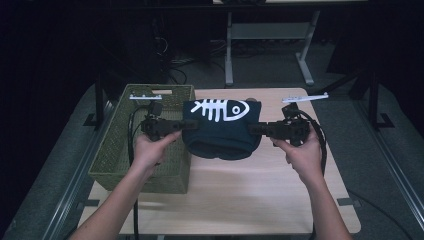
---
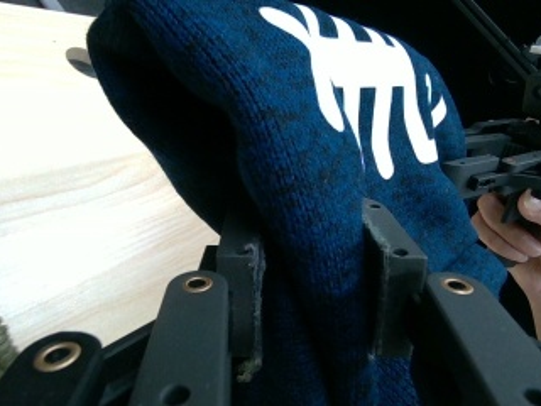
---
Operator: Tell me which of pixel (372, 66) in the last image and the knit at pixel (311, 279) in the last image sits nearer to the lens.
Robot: The knit at pixel (311, 279) in the last image.
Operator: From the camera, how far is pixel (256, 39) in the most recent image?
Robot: Roughly 3.4 inches.
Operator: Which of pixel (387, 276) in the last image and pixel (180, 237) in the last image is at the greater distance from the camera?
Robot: Pixel (180, 237) in the last image.
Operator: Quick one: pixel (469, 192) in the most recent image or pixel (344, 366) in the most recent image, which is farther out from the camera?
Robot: Pixel (469, 192) in the most recent image.
